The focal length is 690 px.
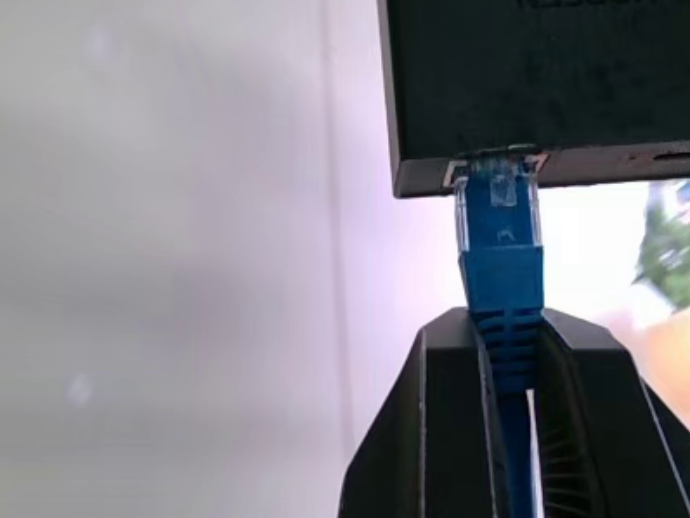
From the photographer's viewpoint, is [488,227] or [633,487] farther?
[488,227]

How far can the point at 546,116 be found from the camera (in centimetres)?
8.6

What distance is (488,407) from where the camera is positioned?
0.070m

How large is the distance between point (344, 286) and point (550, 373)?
7.36 inches

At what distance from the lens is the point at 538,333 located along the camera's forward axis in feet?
0.289

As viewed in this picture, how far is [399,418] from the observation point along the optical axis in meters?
0.072

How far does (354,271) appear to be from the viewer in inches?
10.83

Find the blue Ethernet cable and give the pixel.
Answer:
(503, 246)

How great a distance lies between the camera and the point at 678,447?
0.216 ft

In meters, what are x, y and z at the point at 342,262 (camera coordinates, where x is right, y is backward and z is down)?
(-0.001, -0.270, 0.002)

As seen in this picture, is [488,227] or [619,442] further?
[488,227]

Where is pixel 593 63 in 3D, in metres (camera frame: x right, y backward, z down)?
(0.032, -0.087, -0.025)

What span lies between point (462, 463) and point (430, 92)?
47 millimetres

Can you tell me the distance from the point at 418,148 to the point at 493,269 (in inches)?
0.72

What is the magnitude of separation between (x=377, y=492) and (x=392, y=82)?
0.051 m

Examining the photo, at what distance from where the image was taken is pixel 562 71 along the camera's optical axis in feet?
0.285

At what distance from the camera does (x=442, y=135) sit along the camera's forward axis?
86 mm
